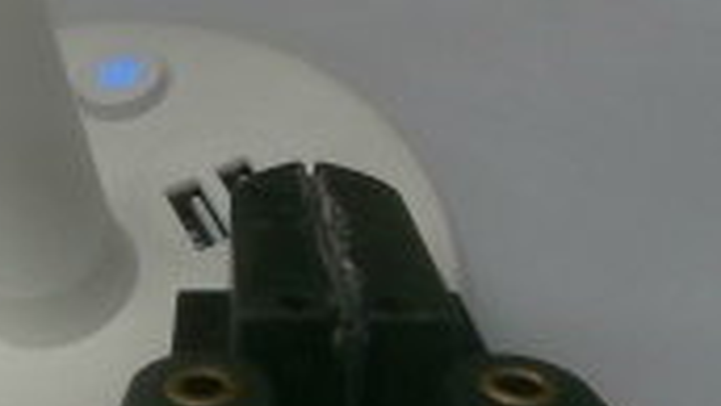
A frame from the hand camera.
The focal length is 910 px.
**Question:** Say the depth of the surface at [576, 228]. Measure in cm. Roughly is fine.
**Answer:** 18

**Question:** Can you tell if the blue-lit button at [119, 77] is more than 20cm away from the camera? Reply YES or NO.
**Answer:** NO

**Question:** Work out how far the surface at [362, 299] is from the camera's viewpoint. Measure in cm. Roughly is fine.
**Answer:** 8

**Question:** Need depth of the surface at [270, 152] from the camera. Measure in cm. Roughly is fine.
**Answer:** 14

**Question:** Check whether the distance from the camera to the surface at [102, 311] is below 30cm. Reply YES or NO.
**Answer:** YES

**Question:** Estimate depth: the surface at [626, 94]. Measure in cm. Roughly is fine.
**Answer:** 20

